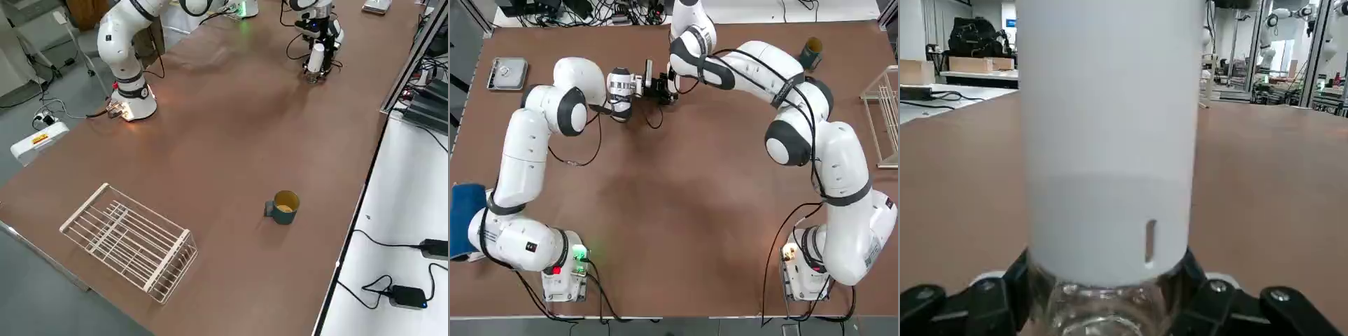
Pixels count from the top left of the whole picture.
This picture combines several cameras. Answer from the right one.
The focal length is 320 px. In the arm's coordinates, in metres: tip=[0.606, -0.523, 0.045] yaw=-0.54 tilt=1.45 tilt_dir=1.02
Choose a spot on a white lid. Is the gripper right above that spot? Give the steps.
White lid: pixel (1111, 127)
Where the gripper would land: (1107, 333)
Offset right in the picture ≈ 0.001 m
Offset up in the picture ≈ -0.056 m, ignoring height (the point only appears above the landing spot because of the viewpoint)
Picture right, in the arm's axes = (cos(yaw), sin(yaw)) = (cos(-0.54), sin(-0.54)) = (0.858, -0.514)
Picture up, in the arm's axes = (-sin(yaw), cos(yaw)) = (0.514, 0.858)
Move = offset right * picture right + offset up * picture up = 0.001 * (0.858, -0.514) + (-0.056) * (0.514, 0.858) = (-0.028, -0.049) m
Goal = tip + move = (0.606, -0.523) + (-0.028, -0.049) = (0.578, -0.572) m
Distance to move = sqrt((-0.028)^2 + (-0.049)^2) = 0.056 m
Lined up (within 0.02 m)? 0.056 >= 0.02, so no
